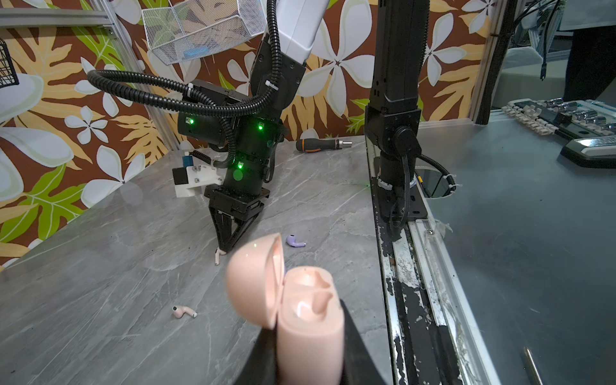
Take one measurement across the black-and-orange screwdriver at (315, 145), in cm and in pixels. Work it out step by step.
Real size ≈ 15.3 cm
Edges: (296, 145), (351, 145)
Apparent size = 351 - 296 = 55 px
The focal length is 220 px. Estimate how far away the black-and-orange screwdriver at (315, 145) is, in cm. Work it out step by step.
Distance from the camera = focal length · real size / apparent size = 220 · 15.3 / 55 = 61.2 cm
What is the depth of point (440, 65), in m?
0.554
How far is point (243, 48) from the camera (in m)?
0.622
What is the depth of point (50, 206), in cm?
51.8
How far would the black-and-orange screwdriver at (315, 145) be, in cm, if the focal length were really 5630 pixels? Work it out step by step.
Distance from the camera = focal length · real size / apparent size = 5630 · 15.3 / 55 = 1566.2 cm
